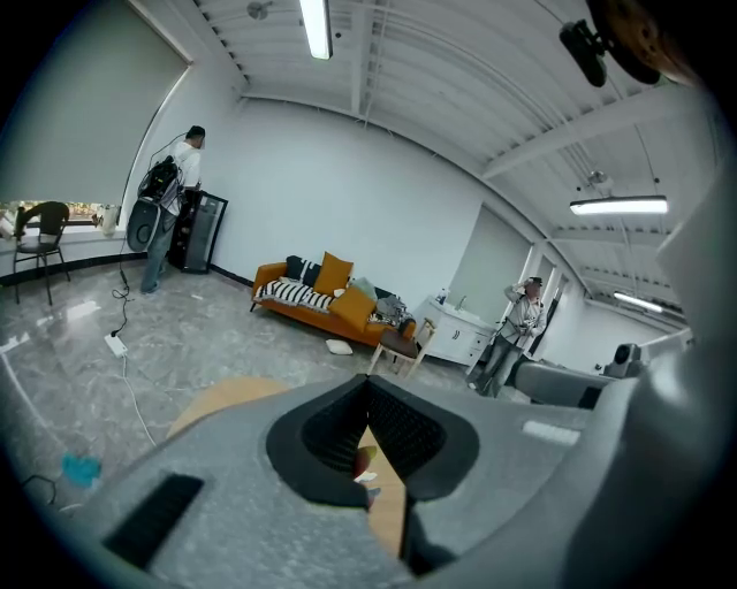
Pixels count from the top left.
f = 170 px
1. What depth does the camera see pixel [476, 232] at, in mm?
Close to 2352 mm.
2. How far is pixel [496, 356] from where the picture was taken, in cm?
I'd say 178.0 cm.
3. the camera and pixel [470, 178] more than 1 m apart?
Yep
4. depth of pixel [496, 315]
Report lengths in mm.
The depth is 2724 mm.
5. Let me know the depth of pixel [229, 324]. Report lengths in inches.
That's 51.6 in.
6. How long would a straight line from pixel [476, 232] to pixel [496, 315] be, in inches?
Roughly 61.9 in in a straight line.
